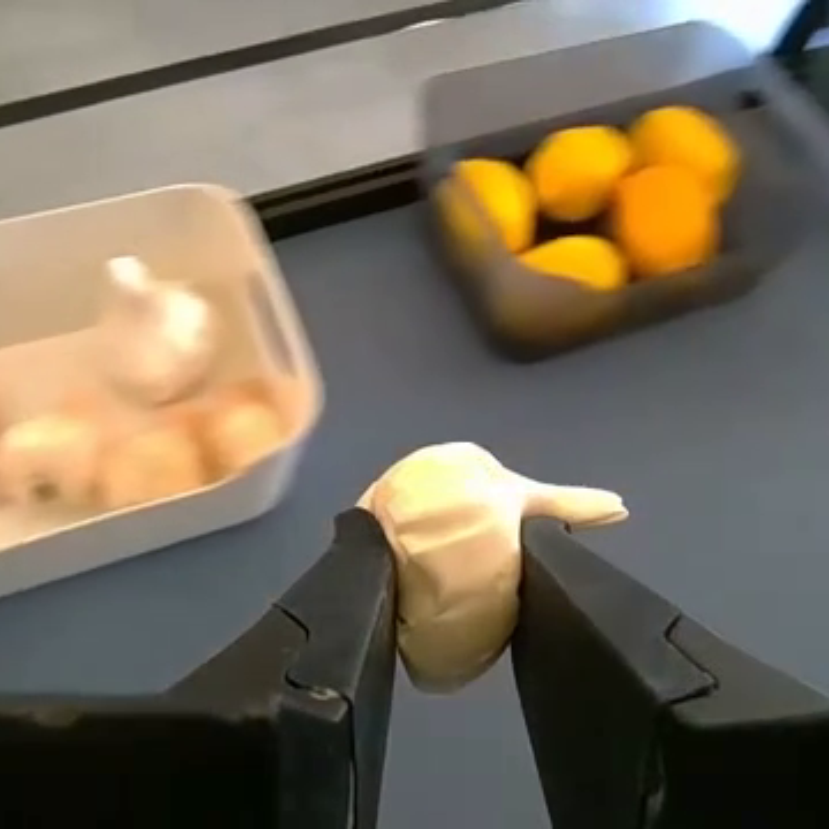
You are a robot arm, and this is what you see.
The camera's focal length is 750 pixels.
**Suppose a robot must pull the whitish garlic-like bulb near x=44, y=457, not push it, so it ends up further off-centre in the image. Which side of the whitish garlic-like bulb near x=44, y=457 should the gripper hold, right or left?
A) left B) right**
A

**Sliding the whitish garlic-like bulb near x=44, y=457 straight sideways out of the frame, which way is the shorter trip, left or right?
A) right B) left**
B

